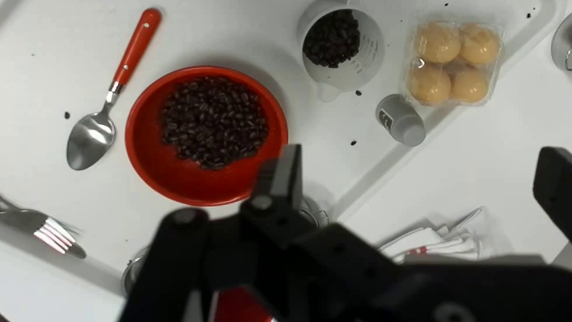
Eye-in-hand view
(1) Which of the image's two halves, right or left, should you print if you want the grey shaker in the print? Format: JSON
Solution: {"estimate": "right"}
(2) With pixel columns counted from the left edge, is the egg pack's column minus the centre column negative or positive? Format: JSON
Solution: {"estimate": "positive"}
